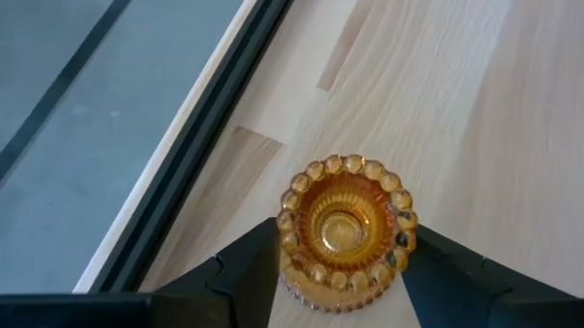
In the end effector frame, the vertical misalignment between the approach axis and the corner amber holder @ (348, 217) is one centimetre up.
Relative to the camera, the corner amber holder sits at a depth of nine centimetres.
